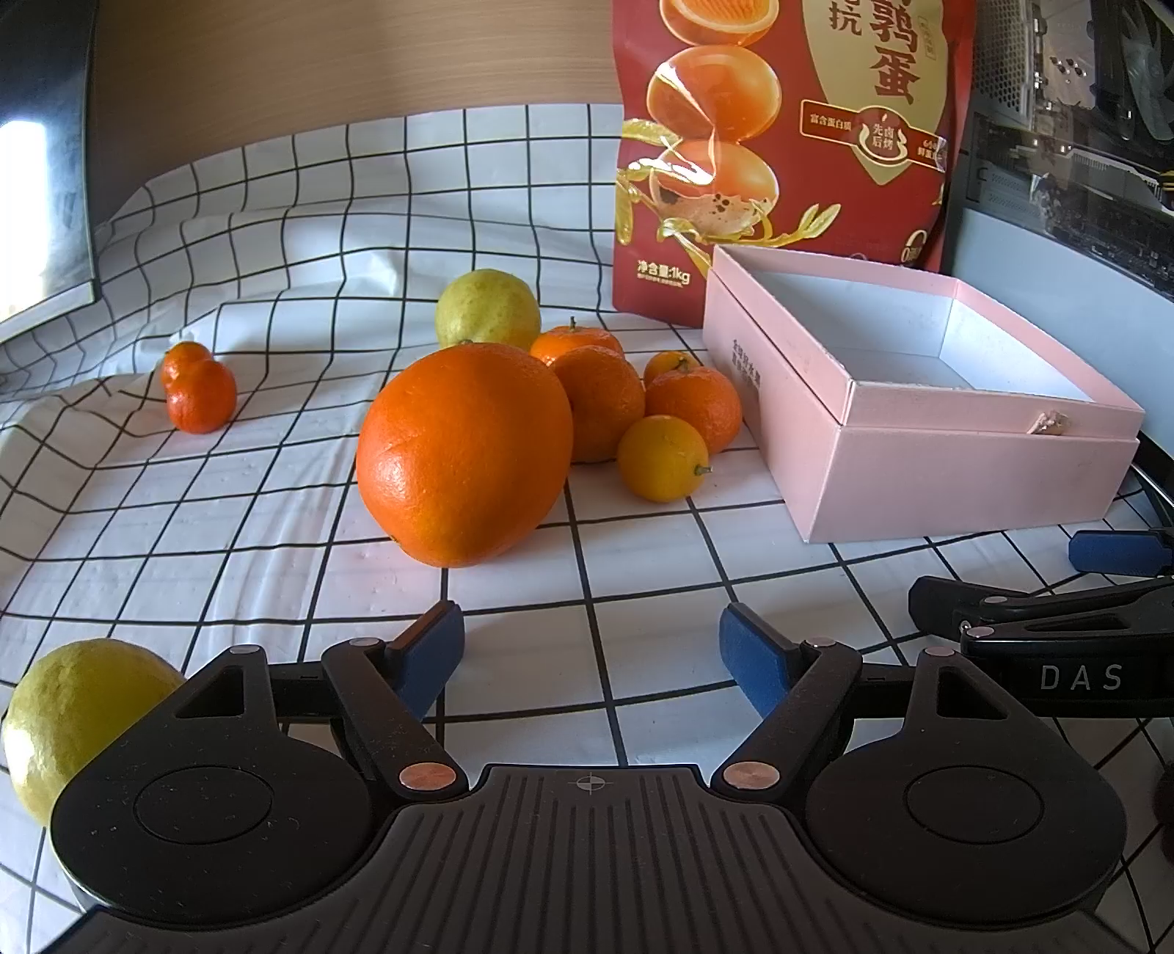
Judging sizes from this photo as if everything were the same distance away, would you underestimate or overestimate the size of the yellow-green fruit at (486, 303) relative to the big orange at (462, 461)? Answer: underestimate
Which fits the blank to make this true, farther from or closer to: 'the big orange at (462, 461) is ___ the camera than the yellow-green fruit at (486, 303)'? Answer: closer to
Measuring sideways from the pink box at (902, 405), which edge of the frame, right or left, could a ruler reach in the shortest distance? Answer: right
